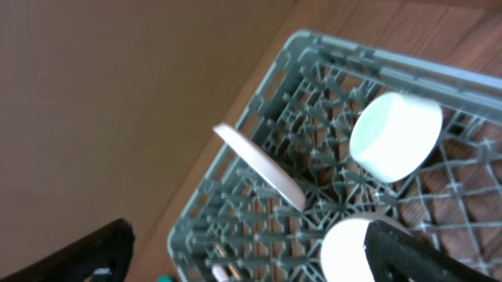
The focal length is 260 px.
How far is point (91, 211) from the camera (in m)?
0.579
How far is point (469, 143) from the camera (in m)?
0.320
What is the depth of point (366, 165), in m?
0.316
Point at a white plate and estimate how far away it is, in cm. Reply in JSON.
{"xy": [262, 164], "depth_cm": 30.6}
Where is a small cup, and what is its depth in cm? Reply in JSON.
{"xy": [396, 131], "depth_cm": 29.5}
